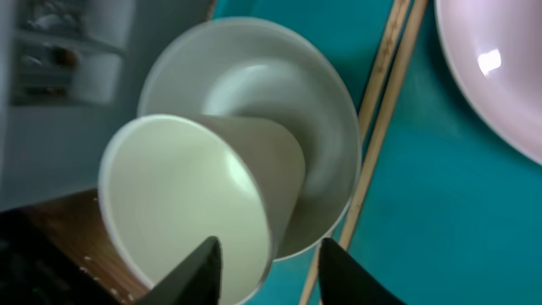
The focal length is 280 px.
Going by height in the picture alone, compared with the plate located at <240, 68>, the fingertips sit lower.
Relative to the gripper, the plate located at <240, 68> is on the left.
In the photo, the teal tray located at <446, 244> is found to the right of the gripper.
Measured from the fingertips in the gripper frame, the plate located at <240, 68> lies 1 in to the left, 2 in up and 4 in forward.
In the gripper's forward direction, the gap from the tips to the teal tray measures 2 in.
